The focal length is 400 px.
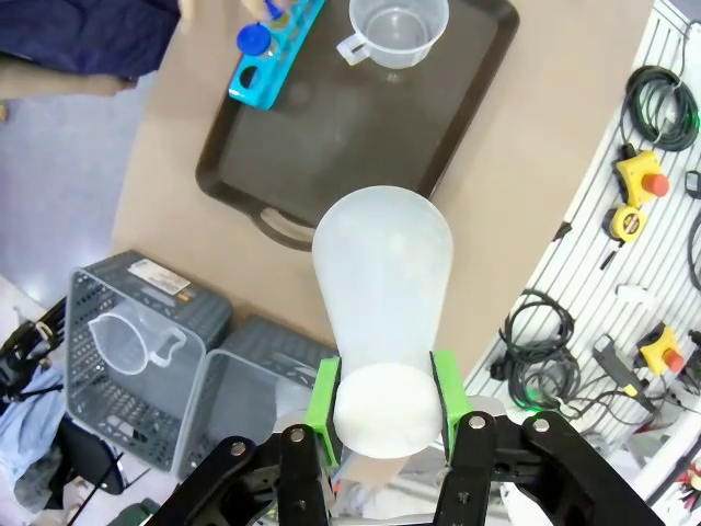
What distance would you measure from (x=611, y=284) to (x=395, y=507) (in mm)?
1536

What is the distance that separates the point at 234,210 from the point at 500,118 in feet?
1.221

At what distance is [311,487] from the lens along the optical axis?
3.34 inches

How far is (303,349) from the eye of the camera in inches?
21.43

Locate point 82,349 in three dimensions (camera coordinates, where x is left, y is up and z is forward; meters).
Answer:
(0.433, -0.127, 0.526)

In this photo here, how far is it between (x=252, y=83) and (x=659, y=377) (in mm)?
965

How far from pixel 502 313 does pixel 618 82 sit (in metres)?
0.376

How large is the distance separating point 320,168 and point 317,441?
0.428m

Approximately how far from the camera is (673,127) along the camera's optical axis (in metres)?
0.525

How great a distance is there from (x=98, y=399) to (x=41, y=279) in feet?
5.411

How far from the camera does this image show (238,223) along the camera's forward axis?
53.1 cm

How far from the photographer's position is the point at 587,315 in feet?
2.204

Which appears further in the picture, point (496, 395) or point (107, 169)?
point (107, 169)

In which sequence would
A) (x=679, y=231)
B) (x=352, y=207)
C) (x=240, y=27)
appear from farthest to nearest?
(x=679, y=231)
(x=240, y=27)
(x=352, y=207)

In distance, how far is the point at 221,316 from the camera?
0.532 metres

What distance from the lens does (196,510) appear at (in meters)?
0.079

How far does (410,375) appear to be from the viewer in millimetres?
126

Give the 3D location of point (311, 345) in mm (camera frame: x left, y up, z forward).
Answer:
(59, -109, 562)

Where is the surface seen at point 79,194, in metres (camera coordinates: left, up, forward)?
(1.258, 0.344, 1.507)

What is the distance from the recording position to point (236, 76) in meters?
0.409

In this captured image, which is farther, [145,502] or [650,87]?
[145,502]

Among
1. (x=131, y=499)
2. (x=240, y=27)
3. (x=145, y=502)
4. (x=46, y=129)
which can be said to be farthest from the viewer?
(x=131, y=499)

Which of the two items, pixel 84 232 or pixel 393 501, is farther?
pixel 393 501
